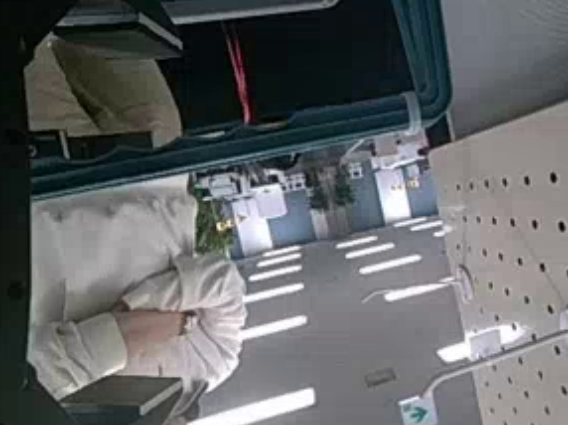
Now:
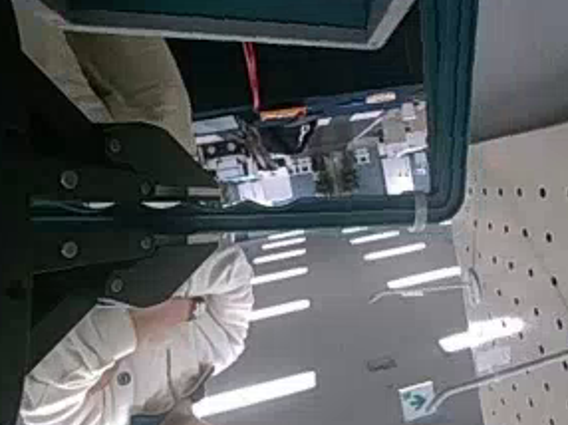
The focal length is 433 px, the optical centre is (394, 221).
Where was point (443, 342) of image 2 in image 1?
[442, 352]
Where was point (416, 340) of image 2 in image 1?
[414, 351]
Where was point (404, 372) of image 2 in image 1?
[403, 385]
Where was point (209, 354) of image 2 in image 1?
[202, 370]
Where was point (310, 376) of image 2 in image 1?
[309, 393]
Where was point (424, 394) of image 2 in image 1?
[424, 405]
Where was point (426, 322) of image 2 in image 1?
[423, 332]
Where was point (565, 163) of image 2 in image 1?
[545, 149]
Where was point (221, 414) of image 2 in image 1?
out of view
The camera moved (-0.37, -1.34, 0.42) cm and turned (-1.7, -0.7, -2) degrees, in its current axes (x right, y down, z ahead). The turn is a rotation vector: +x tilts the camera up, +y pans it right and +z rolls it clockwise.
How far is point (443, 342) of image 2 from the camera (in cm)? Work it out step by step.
Same point in image 1: (442, 352)
Lens distortion: small
Without the rotation = (442, 352) rotated by (1.7, 0.7, 2) degrees = (443, 340)
Disparity in y = 340 - 342 = -2 px, too small to triangulate
Estimated depth ~ 333.5 cm
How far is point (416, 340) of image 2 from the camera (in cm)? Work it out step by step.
Same point in image 1: (414, 351)
Lens distortion: small
Without the rotation = (414, 351) rotated by (1.7, 0.7, 2) degrees = (415, 338)
Disparity in y = 338 - 340 = -2 px, too small to triangulate
Estimated depth ~ 340.8 cm
